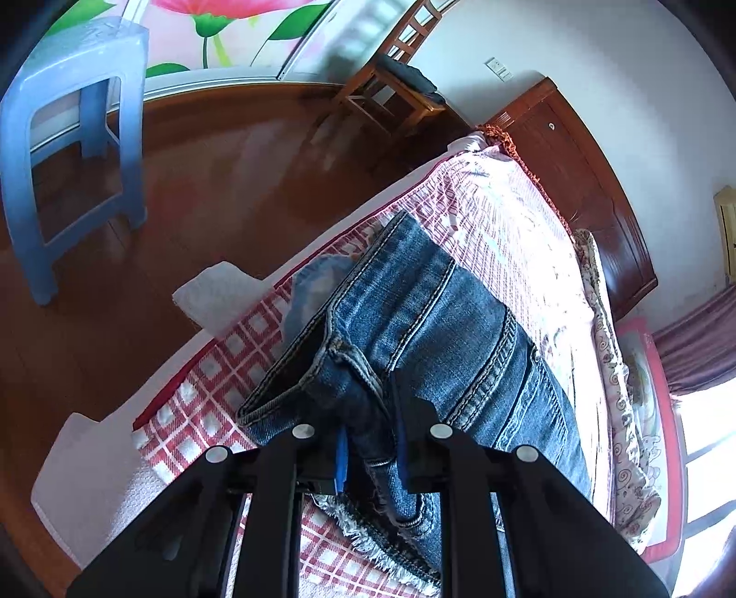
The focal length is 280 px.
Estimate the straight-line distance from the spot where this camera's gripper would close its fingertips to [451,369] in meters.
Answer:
0.049

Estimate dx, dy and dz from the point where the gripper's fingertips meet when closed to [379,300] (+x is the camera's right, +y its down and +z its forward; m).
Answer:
(0.006, -0.040, 0.018)

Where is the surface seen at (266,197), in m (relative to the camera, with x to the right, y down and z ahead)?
(-0.309, -0.340, 0.773)

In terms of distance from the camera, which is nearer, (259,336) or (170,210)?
(259,336)

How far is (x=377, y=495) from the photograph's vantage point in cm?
11.2

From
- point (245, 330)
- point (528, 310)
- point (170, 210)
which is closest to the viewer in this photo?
point (245, 330)

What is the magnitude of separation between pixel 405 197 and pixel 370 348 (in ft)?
0.531

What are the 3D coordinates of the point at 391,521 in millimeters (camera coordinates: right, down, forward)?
(11, 100, 107)

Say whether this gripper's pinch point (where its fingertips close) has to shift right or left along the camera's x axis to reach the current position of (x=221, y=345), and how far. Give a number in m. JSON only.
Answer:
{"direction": "left", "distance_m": 0.068}

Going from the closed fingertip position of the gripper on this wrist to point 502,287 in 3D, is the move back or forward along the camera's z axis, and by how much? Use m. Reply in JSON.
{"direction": "forward", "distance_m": 0.180}

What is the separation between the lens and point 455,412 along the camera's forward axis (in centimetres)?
13.8

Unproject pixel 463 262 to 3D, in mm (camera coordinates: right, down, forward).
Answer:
(91, -45, 259)

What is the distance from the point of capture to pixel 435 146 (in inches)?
48.59

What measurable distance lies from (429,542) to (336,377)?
10.2 centimetres

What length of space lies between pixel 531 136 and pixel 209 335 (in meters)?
1.869

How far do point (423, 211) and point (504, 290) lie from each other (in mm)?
143

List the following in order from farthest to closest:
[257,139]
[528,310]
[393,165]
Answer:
1. [393,165]
2. [257,139]
3. [528,310]

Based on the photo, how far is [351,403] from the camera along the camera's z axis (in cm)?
10.8

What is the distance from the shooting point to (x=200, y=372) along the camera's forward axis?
0.352 feet

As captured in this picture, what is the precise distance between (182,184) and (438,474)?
0.850m

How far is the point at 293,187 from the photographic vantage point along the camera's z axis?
85.8cm

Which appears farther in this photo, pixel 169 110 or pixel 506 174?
pixel 506 174

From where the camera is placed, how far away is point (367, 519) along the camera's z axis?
0.111 metres

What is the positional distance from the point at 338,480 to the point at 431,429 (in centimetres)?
3.1

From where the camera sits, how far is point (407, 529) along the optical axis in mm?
104

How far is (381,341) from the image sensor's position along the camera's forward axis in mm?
137

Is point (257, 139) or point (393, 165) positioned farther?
point (393, 165)
